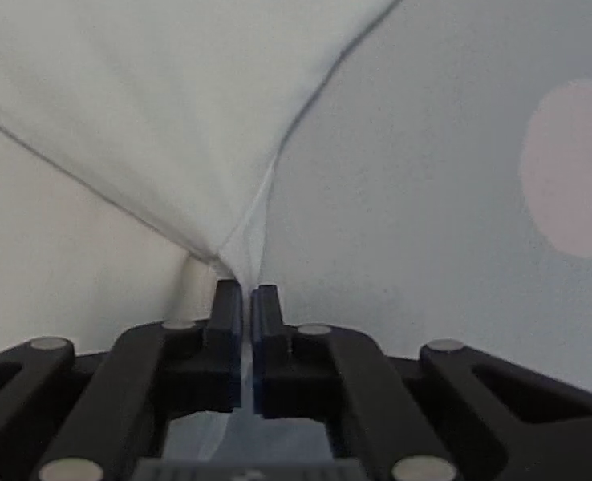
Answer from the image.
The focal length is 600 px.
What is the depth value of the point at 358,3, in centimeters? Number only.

17.7

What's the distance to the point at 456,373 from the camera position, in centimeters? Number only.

8.5

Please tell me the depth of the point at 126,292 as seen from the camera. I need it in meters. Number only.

0.161

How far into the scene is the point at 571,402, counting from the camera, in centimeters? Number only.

7.4

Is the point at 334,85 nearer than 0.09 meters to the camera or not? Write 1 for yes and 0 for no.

0

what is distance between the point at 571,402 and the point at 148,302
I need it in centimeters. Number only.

11.9

